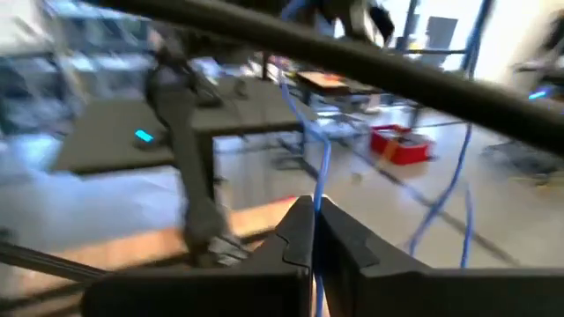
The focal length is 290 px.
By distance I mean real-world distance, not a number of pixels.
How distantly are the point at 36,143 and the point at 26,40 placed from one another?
1.049 meters

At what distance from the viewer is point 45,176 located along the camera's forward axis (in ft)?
7.362

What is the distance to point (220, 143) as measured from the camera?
9.810 feet

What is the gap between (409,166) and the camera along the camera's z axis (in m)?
2.786

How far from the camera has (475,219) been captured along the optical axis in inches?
83.43

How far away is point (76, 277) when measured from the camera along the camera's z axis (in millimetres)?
486

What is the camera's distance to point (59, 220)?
182.1cm

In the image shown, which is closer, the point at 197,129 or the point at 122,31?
the point at 197,129

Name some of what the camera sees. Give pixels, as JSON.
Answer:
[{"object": "wire", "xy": [324, 167]}]

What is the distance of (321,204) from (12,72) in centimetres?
340.4

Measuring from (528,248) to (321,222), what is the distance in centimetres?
246.2

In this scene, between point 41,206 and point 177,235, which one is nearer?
point 177,235

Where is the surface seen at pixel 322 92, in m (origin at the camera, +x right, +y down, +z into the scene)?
(0.263, -0.491, 2.108)

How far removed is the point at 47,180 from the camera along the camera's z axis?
7.214 feet

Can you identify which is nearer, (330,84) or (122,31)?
(330,84)

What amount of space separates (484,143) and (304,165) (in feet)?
7.995

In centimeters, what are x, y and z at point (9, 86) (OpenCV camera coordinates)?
(-242.7, -63.2, 246.2)

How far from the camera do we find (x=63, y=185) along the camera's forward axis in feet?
7.076
